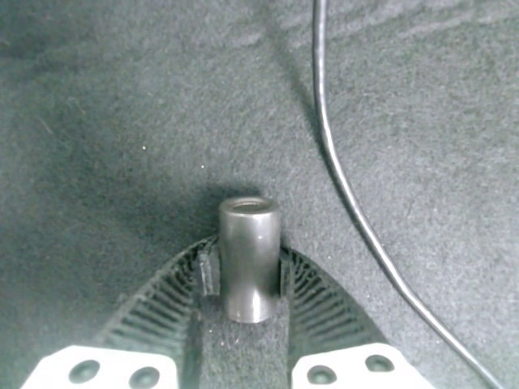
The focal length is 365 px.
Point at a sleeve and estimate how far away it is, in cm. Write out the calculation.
Pixel: (249, 251)
Edge pixels: (247, 323), (250, 197)
Size in the image = sqrt((250 - 247)^2 + (323 - 197)^2) = 126 px
True size ≈ 3.9 cm
Depth = focal length * true size / size in the image = 365 * 3.9 / 126 = 11.3 cm
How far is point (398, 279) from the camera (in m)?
0.126
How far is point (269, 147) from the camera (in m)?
0.123
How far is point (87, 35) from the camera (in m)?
0.121
